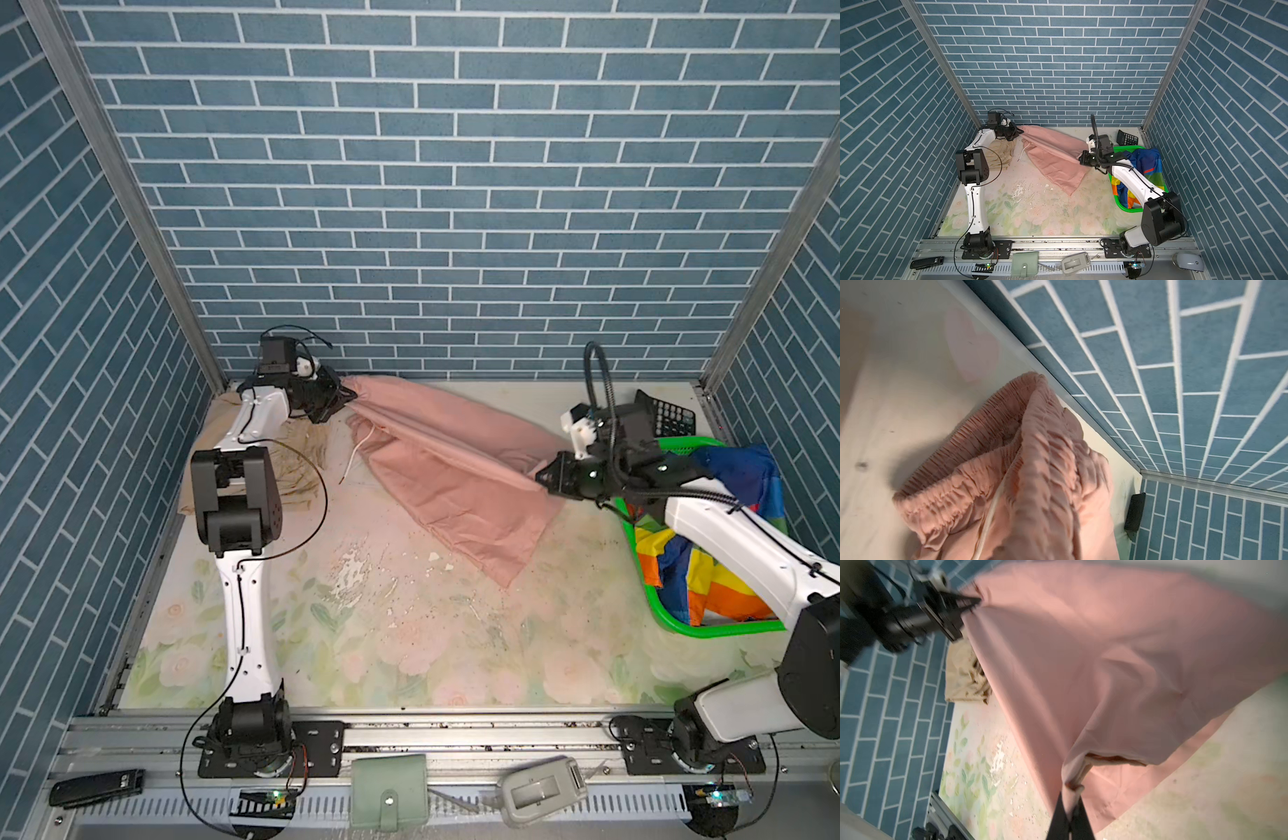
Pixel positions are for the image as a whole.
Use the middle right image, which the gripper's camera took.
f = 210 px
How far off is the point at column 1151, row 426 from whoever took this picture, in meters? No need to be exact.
Approximately 0.39 meters.
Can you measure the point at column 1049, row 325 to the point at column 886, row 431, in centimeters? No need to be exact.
Looks like 16 centimeters.
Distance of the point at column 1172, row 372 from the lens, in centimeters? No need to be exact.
The point at column 1172, row 372 sits about 24 centimeters away.
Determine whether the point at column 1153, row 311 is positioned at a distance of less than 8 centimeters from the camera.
Nope
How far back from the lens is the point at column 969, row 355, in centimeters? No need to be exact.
I'd estimate 17 centimeters.
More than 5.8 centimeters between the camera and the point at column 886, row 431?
Yep
